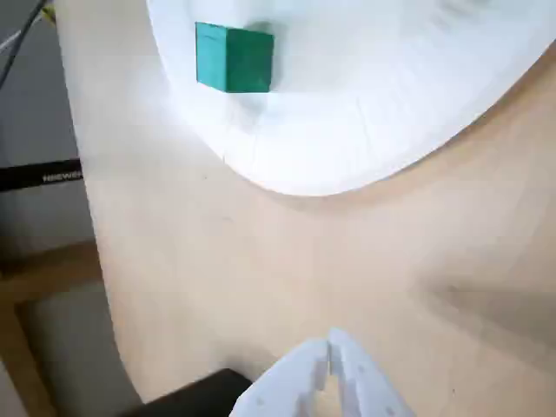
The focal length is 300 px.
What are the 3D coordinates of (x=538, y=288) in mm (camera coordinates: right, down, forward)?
(80, 17, 83)

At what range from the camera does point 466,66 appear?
79mm

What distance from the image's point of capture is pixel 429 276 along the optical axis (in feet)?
0.33

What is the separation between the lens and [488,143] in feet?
0.27

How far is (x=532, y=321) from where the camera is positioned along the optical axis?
0.281ft

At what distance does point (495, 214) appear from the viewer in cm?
8.6

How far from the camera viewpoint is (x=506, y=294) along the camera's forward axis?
0.291 feet

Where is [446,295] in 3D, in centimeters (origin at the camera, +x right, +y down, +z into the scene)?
(6.3, 2.2, 9.9)

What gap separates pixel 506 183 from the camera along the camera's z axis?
3.25 inches

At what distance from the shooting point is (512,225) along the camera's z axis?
84mm

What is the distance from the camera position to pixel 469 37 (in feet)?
0.25

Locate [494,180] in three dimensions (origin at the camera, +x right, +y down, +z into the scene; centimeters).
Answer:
(6.7, -1.3, 8.4)
